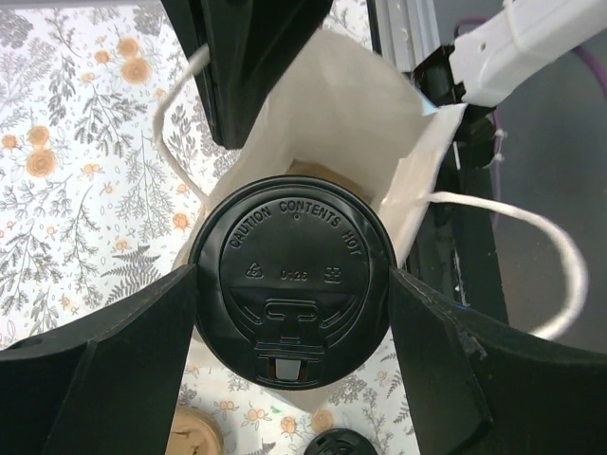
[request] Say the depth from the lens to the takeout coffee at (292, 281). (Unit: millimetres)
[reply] 143 millimetres
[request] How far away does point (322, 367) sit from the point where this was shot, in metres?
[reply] 0.142 metres
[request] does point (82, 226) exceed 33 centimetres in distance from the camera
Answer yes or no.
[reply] yes
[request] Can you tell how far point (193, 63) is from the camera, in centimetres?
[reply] 14.4 centimetres
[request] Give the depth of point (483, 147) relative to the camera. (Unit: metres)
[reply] 0.513 metres
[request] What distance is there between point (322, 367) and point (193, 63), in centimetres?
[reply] 12.8 centimetres
